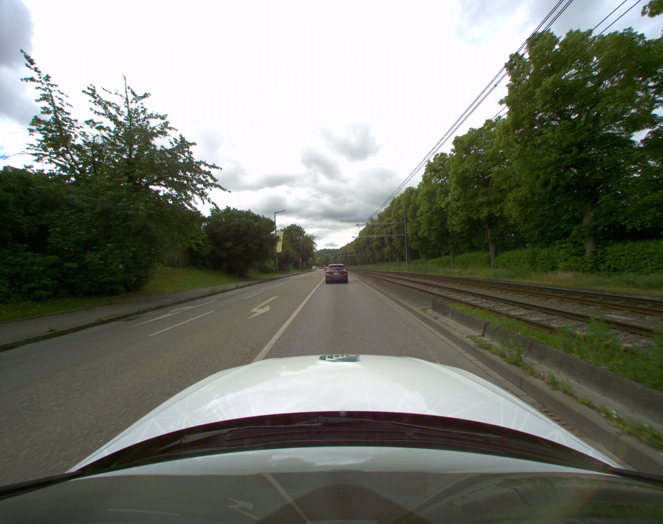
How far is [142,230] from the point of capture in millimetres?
13567

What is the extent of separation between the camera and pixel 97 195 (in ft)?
38.5

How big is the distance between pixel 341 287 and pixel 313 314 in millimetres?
8228

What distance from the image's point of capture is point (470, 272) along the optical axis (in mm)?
20249

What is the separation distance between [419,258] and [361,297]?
37.7 m

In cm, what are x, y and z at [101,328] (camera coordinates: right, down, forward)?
(-679, 193, 717)

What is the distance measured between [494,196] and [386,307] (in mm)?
16773

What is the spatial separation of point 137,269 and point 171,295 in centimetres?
214

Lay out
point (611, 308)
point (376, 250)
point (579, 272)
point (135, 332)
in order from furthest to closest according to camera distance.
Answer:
point (376, 250), point (579, 272), point (611, 308), point (135, 332)

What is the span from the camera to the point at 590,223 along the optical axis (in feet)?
41.6

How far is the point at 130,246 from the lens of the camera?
38.8ft

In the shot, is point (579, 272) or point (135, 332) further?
point (579, 272)

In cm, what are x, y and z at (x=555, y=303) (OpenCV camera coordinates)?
(706, 134, 796)

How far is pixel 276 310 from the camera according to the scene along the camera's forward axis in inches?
318

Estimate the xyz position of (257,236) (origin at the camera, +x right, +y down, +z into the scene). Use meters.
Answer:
(-8.40, -2.53, 26.68)

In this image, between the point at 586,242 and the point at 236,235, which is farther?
the point at 236,235

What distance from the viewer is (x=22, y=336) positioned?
6.04 metres

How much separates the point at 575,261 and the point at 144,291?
929 inches

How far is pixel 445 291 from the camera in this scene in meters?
12.2

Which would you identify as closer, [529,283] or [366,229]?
[529,283]

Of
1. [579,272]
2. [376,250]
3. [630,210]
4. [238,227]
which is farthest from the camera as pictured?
[376,250]

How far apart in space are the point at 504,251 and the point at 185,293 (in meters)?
25.1

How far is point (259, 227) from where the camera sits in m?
26.6
